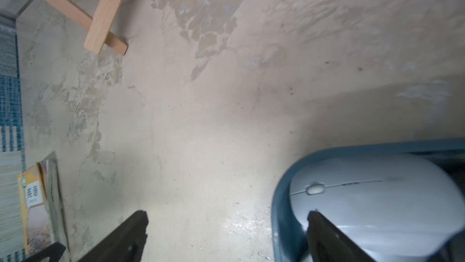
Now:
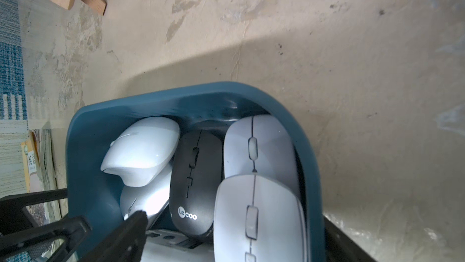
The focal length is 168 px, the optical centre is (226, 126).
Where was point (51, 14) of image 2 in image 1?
[61, 50]
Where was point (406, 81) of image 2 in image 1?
[380, 114]
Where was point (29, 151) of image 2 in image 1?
[28, 183]
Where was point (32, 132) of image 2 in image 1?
[38, 163]
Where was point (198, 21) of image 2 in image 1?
[221, 66]
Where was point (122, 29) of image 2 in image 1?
[145, 68]
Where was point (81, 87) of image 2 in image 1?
[97, 118]
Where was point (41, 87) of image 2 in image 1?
[45, 117]
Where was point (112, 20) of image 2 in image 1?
[134, 60]
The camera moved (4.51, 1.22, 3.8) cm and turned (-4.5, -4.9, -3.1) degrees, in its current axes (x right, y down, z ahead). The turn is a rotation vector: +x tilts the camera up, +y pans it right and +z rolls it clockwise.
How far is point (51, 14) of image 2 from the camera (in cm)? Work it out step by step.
Same point in image 1: (61, 50)
Lens distortion: small, but non-square pixels can throw off triangulation
Depth ≈ 36.8 cm
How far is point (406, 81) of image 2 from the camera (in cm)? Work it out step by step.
Same point in image 1: (380, 114)
Lens distortion: small
With the camera's turn undone = (380, 114) rotated by (4.5, 4.9, 3.1) degrees = (411, 109)
Parallax in y = 109 - 81 = 28 px
Pixels from centre = 109 - 126 = -17 px
Depth = (focal length · move down - pixels from centre · move ahead) / parallax = (168 · 1.22 - (-17) · 3.8) / 28 = (204.96 - (-64.6)) / 28 = 269.56 / 28 = 9.6 cm
